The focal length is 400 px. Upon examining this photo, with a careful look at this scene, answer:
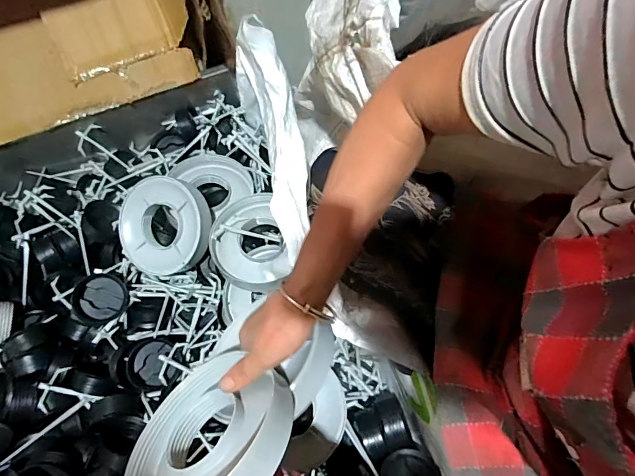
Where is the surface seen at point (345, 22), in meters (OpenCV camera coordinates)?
(0.035, -0.276, 0.508)

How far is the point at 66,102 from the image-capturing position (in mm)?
706

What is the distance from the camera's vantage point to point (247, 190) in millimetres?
739

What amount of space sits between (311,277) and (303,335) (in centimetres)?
5.1

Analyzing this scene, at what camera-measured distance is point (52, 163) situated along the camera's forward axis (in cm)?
77.8

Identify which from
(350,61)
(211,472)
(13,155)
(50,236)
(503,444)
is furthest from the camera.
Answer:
(13,155)

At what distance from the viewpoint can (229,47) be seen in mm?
709

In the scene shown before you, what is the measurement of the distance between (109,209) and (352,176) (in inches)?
20.75

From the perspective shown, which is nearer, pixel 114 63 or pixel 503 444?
pixel 503 444

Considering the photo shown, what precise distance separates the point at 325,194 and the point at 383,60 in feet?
0.70

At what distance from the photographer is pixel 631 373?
21.9 cm

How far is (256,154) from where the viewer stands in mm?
745

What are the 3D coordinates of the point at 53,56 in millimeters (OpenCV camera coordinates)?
(-487, -335, 713)

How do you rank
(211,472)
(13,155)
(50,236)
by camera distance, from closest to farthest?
(211,472), (50,236), (13,155)

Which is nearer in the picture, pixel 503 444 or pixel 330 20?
pixel 503 444

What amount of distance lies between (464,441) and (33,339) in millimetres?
617

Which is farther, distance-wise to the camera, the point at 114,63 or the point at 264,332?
the point at 114,63

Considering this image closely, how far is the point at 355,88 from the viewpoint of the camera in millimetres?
506

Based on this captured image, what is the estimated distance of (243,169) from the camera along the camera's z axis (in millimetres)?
726

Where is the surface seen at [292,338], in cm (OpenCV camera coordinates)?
(-2.2, 8.7, 34.0)

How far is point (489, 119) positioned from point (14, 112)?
2.623 feet

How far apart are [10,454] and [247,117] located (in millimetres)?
652

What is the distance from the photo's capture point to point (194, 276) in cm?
65.6
